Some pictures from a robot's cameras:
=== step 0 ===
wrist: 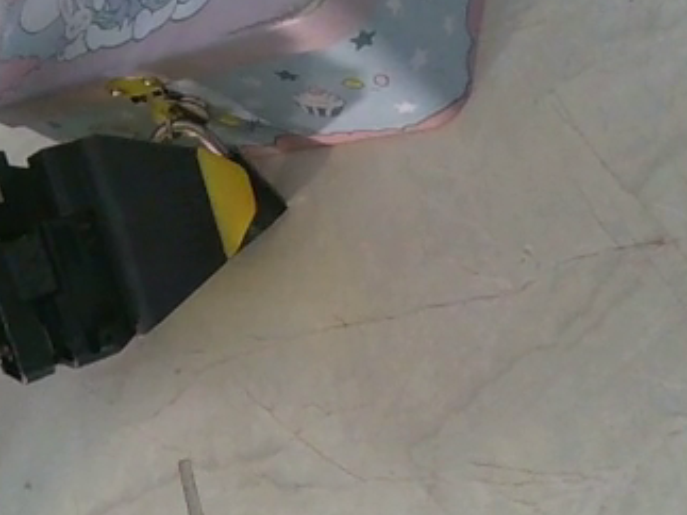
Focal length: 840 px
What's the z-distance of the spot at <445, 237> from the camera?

26.3 cm.

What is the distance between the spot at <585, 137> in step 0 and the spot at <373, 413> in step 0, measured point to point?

9.9 cm.

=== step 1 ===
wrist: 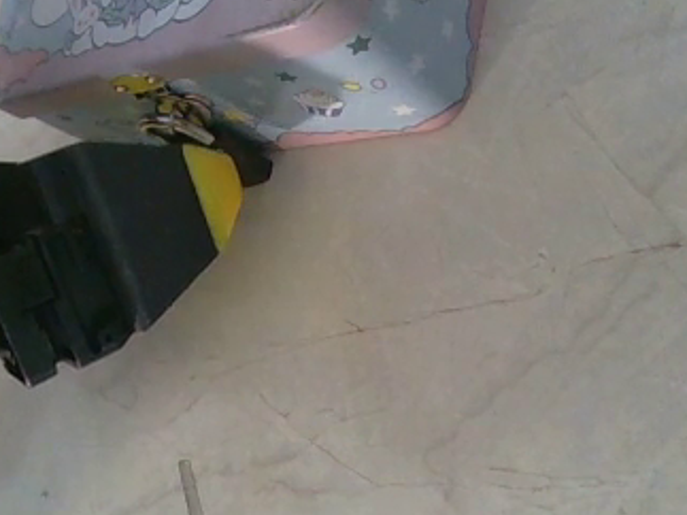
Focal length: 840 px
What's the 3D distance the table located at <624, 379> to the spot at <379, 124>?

11.3 cm.

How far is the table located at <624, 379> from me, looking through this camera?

22.2 cm.

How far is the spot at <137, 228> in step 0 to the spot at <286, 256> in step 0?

7.1 cm.

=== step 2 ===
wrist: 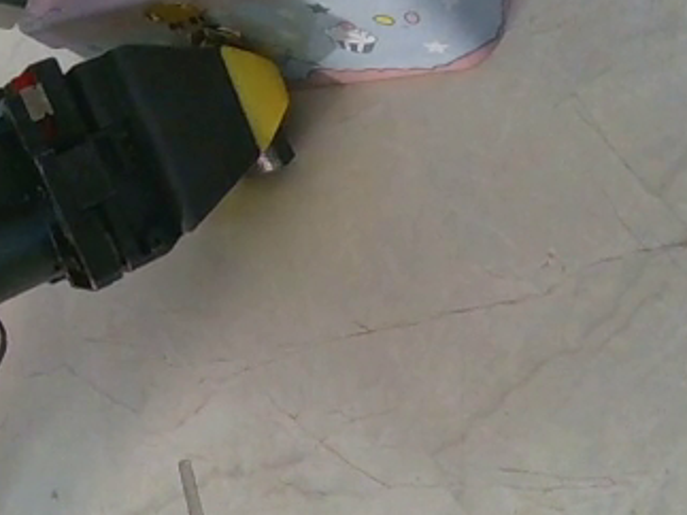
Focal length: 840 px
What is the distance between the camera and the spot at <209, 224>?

33.6 cm.

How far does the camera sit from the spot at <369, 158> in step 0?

29.0 cm.

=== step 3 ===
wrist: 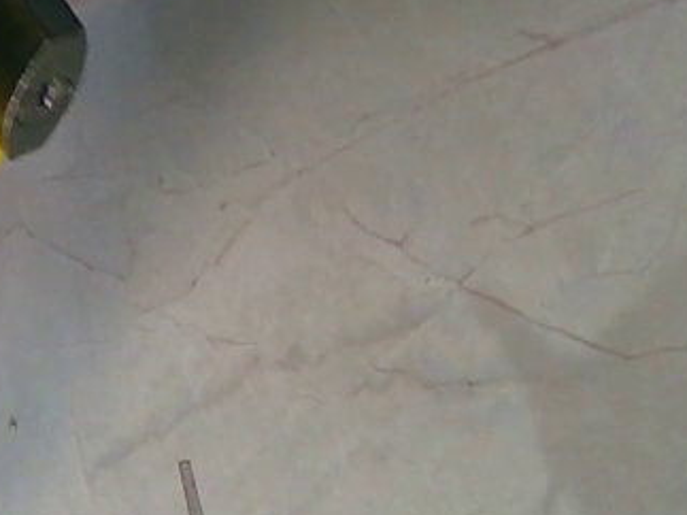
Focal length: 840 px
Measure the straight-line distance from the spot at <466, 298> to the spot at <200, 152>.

8.0 cm.

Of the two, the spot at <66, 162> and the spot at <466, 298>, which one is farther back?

The spot at <66, 162>.

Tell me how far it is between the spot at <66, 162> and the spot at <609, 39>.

15.1 cm.

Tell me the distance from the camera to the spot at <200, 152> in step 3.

19.3 cm.

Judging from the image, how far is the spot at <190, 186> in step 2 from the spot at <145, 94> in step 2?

3.0 cm.

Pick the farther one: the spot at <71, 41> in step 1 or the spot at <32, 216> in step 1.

The spot at <71, 41> in step 1.

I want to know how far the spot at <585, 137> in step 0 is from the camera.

24.7 cm.

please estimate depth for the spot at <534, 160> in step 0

25.4 cm.

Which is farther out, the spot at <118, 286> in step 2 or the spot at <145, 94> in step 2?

The spot at <118, 286> in step 2.

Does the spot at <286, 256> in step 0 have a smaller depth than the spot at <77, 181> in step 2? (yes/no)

No.

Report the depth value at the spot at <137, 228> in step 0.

23.9 cm.

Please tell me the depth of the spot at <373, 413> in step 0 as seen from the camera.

25.8 cm.

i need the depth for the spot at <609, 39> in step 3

13.5 cm.

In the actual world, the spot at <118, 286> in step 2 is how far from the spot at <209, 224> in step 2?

5.8 cm.

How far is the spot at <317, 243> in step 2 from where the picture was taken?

29.8 cm.

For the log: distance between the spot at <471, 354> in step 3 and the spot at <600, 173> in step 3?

3.3 cm.

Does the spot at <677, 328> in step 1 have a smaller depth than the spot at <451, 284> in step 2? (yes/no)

Yes.

